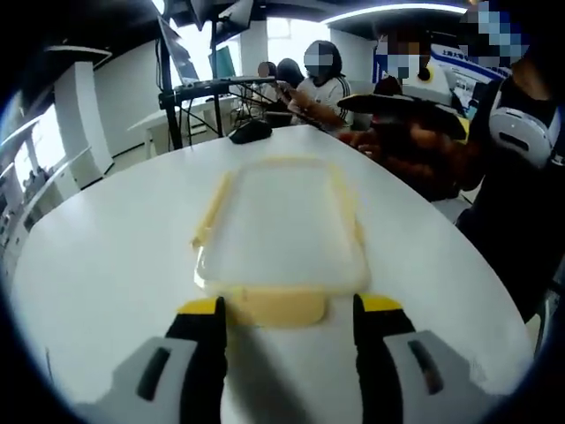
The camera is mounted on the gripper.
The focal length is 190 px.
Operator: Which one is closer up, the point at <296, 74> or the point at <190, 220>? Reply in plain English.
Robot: It's the point at <190, 220>.
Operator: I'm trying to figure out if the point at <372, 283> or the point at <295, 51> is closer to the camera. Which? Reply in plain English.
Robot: Should be the point at <372, 283>.
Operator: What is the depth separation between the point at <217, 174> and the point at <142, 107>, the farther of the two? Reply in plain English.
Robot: It's 99.5 inches deeper.
